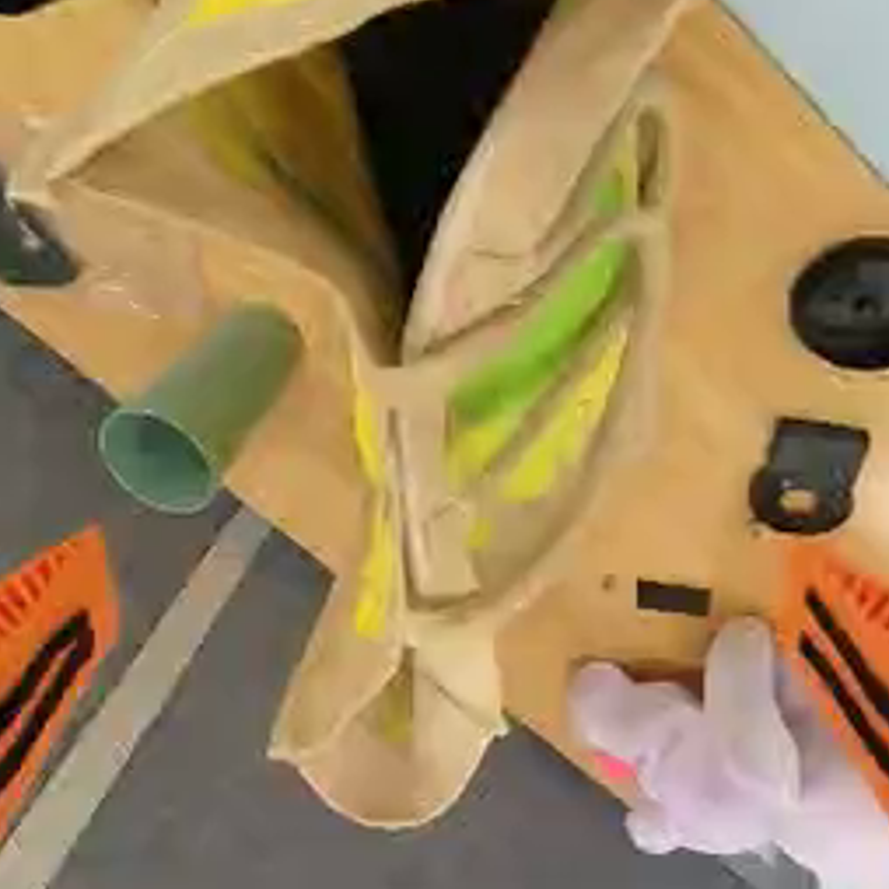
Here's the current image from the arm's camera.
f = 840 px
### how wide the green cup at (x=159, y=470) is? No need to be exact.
roughly 7 cm

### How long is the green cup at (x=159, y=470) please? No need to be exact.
Roughly 18 cm at its longest.

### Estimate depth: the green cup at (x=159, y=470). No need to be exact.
The depth is 62 cm.

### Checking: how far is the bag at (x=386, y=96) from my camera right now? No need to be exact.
Around 53 cm.

